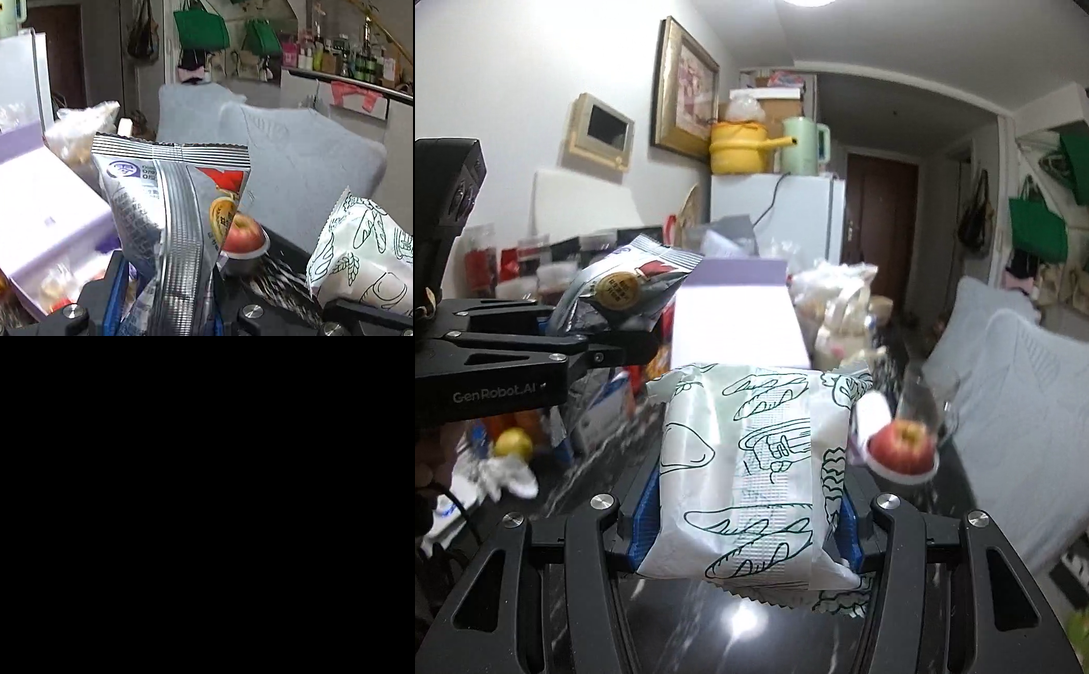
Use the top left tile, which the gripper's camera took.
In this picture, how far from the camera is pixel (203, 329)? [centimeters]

Measured from the camera, pixel (203, 329) is 7.2 centimeters away.

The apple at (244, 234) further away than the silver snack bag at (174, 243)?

yes

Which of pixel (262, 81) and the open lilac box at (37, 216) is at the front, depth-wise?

Out of pixel (262, 81) and the open lilac box at (37, 216), closest to the camera is the open lilac box at (37, 216).

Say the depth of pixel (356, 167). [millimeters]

The distance from the camera to pixel (356, 167) is 530 millimeters.

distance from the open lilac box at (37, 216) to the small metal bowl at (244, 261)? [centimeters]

As the crow flies, the open lilac box at (37, 216) to the small metal bowl at (244, 261) is 33.6 centimeters.

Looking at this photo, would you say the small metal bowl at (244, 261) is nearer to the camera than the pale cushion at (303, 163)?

yes

